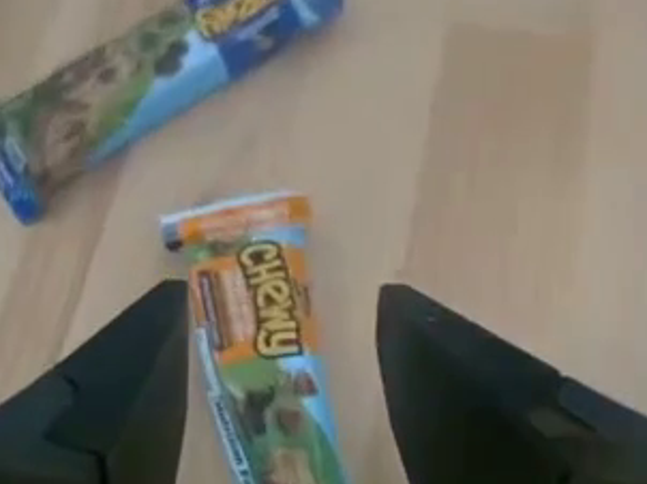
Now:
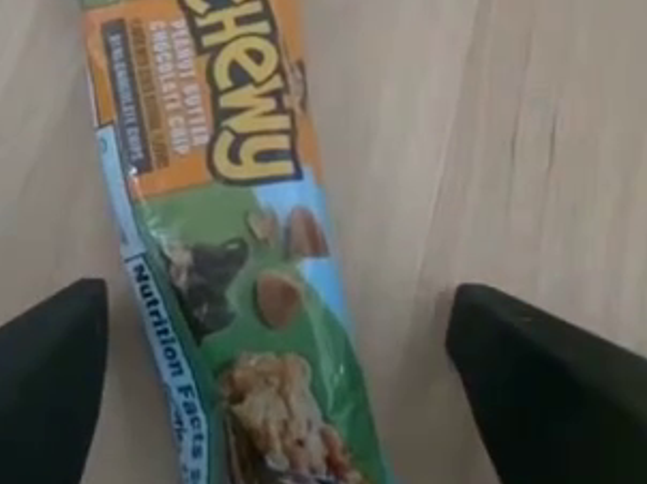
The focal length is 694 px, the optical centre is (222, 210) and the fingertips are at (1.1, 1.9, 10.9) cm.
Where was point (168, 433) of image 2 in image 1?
out of view
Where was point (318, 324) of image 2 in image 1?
[311, 433]
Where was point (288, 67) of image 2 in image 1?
[295, 294]
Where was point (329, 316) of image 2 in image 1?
[317, 428]
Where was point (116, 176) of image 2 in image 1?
[206, 354]
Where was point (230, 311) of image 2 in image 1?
[266, 425]
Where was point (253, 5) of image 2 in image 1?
[276, 261]
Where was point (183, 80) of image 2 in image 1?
[240, 302]
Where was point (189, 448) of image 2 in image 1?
out of view
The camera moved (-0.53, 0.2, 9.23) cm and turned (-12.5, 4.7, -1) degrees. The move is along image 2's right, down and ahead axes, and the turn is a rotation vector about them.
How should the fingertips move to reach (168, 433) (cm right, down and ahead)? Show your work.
In image 1: out of view, so can't triangulate
Depth ≈ 10.7 cm
Right of the camera = (x − centre x) × depth ÷ focal length = (168 − 222) × 10.7 ÷ 694 = -0.8 cm
Down from the camera = (y − centre y) × depth ÷ focal length = (433 − 210) × 10.7 ÷ 694 = 3.4 cm
Offset = (right, down, depth) − fingertips = (-0.8, 3.4, 10.7) − (1.1, 1.9, 10.9) = (-1.9, 1.5, -0.2) cm
Between the fingers? maybe
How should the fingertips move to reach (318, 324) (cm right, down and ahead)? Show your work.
In image 1: (311, 433)
Lens distortion: small
Corrected for the turn = (311, 433) rotated by (12.5, -4.7, 1) degrees = (248, 274)
Disparity in x = 248 − 318 = -70 px
Pixels from centre = 248 − 222 = 26 px
Depth = (focal length × move right − pixels from centre × move ahead) ÷ disparity = (694 × (-0.53) − 26 × 9.23) ÷ (-70) = (-367.82 − 239.98) ÷ (-70) = -607.8 ÷ (-70) = 8.7 cm
Right of the camera = (x − centre x) × depth ÷ focal length = (318 − 222) × 8.7 ÷ 694 = 1.2 cm
Down from the camera = (y − centre y) × depth ÷ focal length = (324 − 210) × 8.7 ÷ 694 = 1.4 cm
Offset = (right, down, depth) − fingertips = (1.2, 1.4, 8.7) − (1.1, 1.9, 10.9) = (0.1, -0.5, -2.2) cm
Between the fingers? maybe
